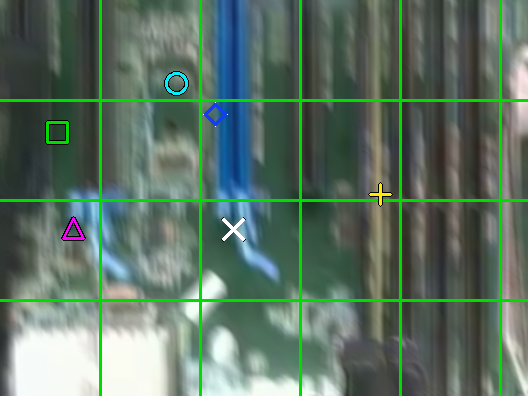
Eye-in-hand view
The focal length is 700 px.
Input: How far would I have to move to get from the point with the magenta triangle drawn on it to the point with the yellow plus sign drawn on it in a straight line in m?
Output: Just about 0.092 m.
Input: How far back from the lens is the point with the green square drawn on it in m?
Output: 0.213 m, roughly.
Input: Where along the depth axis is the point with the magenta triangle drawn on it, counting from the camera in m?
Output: That's 0.215 m.
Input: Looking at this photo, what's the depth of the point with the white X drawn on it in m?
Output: Maybe 0.199 m.
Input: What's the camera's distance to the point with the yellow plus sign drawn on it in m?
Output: It's 0.203 m away.
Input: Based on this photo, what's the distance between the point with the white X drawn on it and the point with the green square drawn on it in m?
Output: About 0.062 m.
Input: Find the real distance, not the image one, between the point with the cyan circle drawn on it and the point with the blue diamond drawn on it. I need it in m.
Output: That's roughly 0.015 m.
